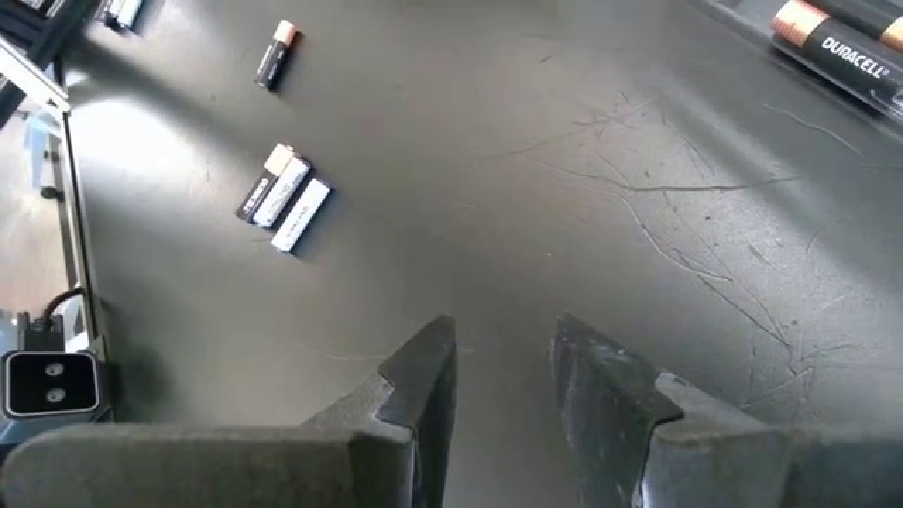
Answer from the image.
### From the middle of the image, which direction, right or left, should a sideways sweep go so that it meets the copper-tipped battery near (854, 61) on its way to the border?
right

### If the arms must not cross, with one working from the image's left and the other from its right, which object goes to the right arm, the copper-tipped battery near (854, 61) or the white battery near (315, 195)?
the copper-tipped battery

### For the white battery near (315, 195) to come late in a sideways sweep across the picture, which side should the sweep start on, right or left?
right

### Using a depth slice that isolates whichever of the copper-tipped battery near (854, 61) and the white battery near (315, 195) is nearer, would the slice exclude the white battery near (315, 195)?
yes

